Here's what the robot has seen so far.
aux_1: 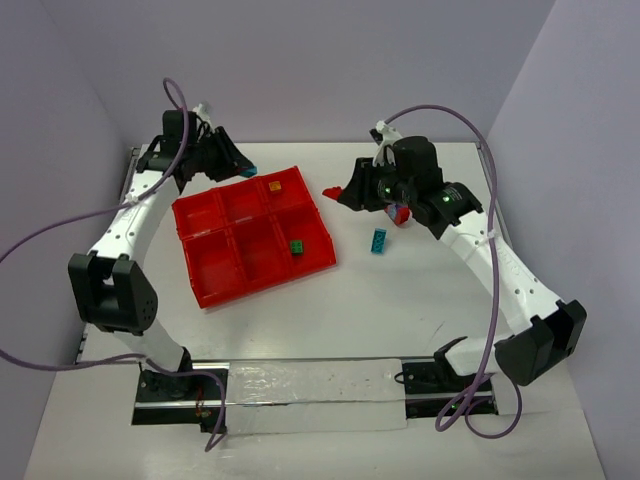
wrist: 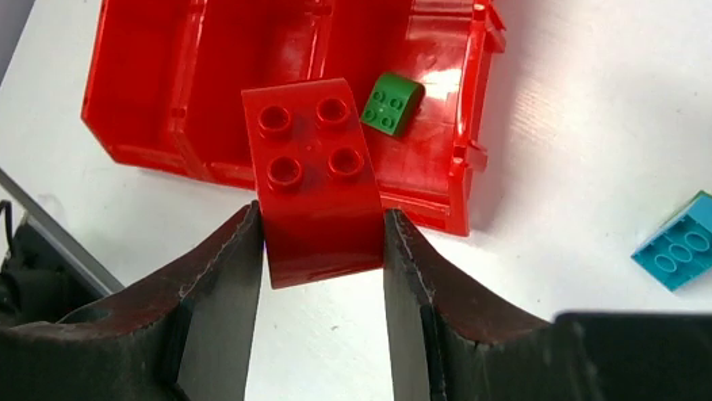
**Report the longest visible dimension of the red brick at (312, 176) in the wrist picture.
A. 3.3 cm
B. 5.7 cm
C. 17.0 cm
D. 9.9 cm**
B

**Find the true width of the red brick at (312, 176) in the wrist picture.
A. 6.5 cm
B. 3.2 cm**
B

